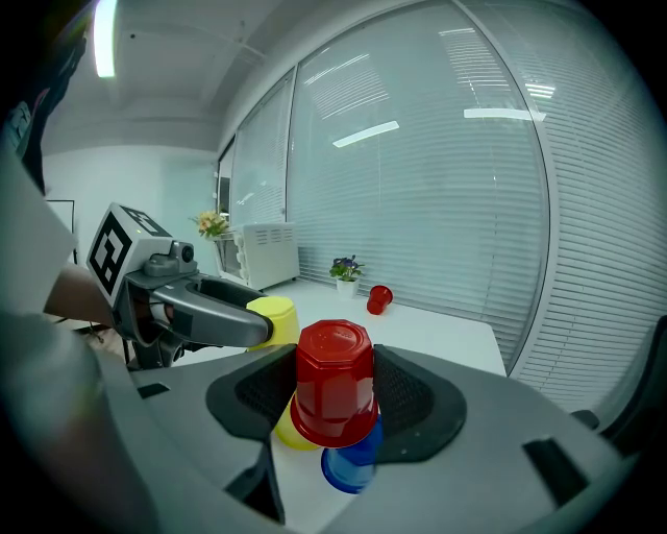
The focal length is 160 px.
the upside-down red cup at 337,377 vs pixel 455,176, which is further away pixel 455,176
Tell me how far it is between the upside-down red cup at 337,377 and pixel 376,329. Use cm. 32 cm
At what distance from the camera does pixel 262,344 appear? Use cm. 11 cm
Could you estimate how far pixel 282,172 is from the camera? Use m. 0.81 m
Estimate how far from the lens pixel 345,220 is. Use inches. 25 in
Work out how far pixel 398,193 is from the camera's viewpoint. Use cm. 48 cm
